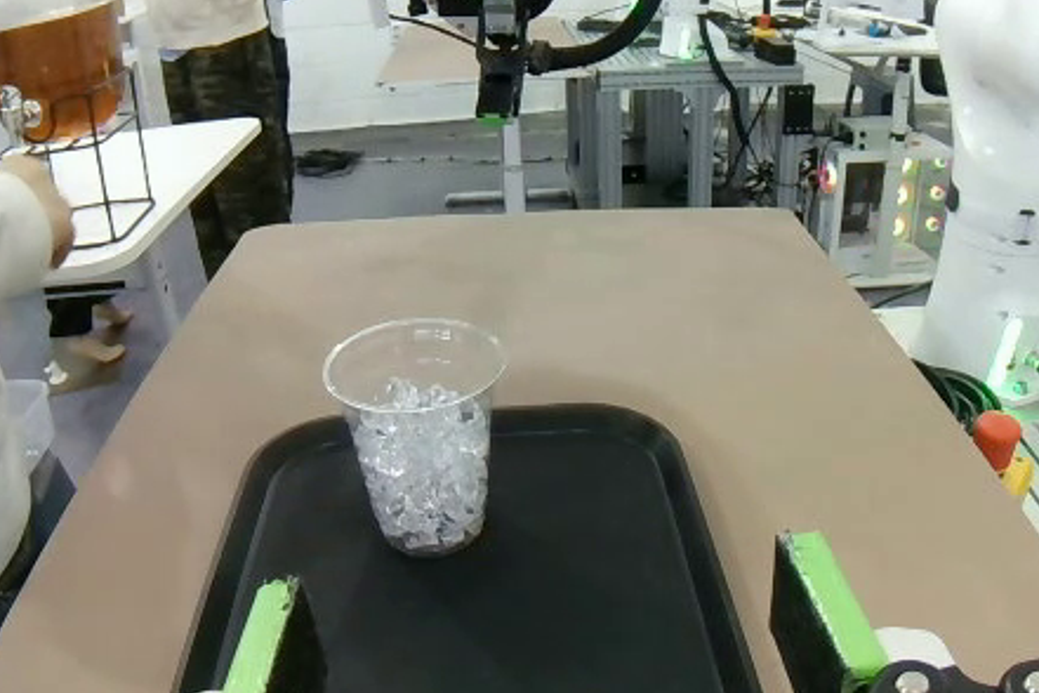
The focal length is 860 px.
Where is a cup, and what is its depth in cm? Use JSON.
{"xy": [418, 437], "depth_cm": 39.8}
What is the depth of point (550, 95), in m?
3.709
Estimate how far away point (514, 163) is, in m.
2.431
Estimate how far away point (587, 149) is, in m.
2.719
